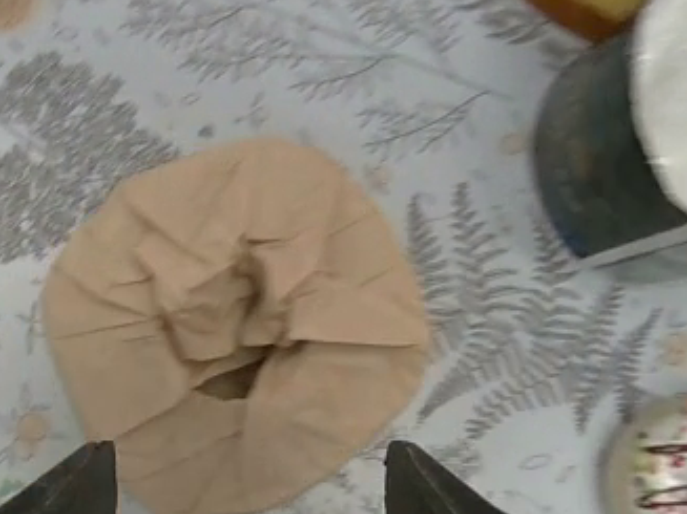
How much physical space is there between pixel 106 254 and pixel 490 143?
0.611 ft

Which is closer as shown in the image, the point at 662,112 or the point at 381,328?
the point at 381,328

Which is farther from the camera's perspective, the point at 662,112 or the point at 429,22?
the point at 429,22

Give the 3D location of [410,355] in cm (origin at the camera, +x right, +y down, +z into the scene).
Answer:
(1.8, 2.8, 23.0)

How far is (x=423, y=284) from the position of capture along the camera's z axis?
0.35m

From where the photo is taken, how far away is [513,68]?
0.36m

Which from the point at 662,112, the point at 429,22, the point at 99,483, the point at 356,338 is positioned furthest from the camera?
the point at 429,22

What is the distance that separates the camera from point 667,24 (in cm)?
25.8

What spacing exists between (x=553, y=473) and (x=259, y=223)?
187 millimetres

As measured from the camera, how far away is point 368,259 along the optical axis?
0.755ft

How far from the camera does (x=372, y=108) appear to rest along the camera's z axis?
0.35m

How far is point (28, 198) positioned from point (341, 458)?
19.1 cm

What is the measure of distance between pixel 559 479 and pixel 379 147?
156 mm

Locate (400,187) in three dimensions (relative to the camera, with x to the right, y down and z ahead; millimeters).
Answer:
(23, -28, 352)

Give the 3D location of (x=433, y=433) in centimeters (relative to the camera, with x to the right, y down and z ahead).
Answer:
(3.7, 7.3, 33.9)

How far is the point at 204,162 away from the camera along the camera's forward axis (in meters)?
0.23

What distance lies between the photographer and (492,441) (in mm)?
340

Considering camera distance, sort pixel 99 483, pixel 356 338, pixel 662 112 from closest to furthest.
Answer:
pixel 99 483
pixel 356 338
pixel 662 112

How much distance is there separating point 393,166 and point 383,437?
0.11m

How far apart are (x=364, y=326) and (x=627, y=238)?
120mm

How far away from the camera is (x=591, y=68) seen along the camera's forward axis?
294 mm

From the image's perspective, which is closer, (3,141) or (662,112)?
(662,112)

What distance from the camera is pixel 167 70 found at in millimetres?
351
